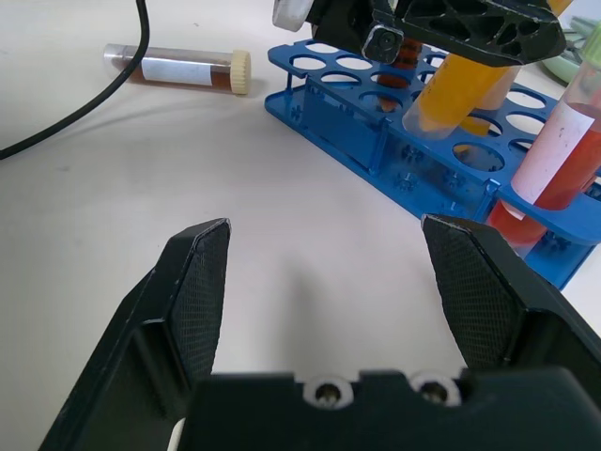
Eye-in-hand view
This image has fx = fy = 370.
How far off is the spot at pixel 165,218 from whoever took this picture?
Answer:
7.9 in.
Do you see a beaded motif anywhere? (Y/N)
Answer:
N.
